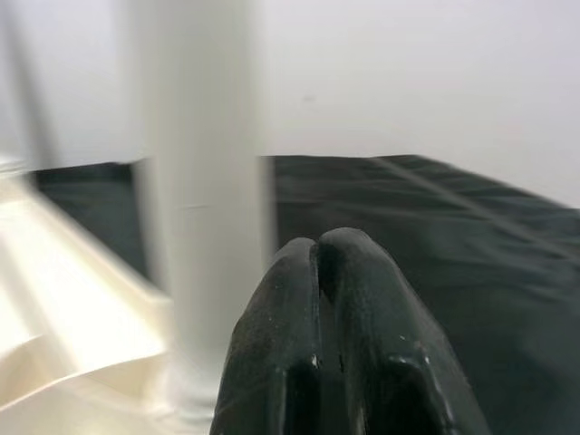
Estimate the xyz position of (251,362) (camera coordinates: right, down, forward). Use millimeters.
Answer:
(-6, 24, 58)

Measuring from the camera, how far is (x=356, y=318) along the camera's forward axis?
63mm

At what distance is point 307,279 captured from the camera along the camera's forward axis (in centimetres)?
7.0

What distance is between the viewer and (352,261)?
0.075 m

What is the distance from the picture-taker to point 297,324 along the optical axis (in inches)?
2.36

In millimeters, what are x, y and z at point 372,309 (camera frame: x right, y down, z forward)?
(14, 16, 62)

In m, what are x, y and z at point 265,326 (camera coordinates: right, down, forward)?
(-0.004, 0.019, 0.061)

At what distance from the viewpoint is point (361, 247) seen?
0.079 metres

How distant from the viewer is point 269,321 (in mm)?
62

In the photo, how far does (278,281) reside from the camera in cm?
6.9

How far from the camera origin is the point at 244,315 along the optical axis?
6.7cm

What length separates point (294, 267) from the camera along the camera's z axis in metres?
0.073
